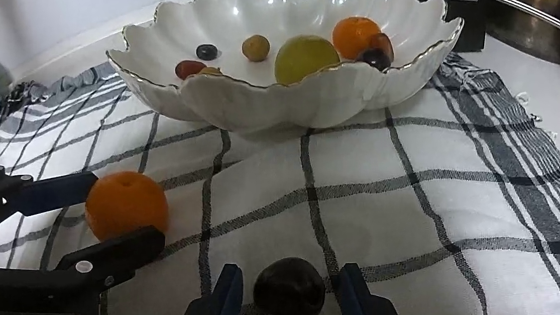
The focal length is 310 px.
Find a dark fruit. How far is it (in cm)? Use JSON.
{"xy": [290, 290], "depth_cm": 11.6}
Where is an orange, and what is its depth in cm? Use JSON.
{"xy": [125, 201], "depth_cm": 13.8}
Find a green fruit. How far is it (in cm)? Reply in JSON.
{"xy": [306, 54], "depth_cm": 19.6}
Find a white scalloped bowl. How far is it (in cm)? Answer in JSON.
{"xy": [242, 99], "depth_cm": 14.6}
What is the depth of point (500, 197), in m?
0.16
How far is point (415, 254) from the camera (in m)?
0.14
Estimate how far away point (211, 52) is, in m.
0.28
